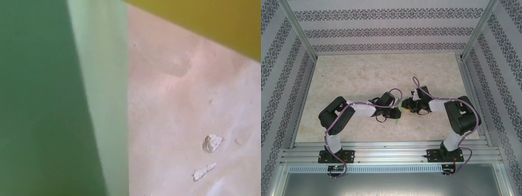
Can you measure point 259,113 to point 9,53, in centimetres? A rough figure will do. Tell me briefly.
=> Estimated: 10 centimetres.
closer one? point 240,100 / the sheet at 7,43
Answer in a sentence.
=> The sheet at 7,43 is in front.
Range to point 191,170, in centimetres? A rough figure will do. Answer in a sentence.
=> Point 191,170 sits about 12 centimetres away.
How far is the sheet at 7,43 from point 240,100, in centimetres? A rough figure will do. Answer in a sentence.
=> The distance is about 9 centimetres.
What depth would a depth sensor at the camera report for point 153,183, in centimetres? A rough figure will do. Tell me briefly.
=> 11 centimetres or so.
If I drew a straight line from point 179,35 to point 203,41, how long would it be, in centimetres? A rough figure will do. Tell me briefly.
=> Close to 1 centimetre.
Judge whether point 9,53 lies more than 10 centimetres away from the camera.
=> no
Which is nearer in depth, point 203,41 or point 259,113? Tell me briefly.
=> Closer: point 203,41
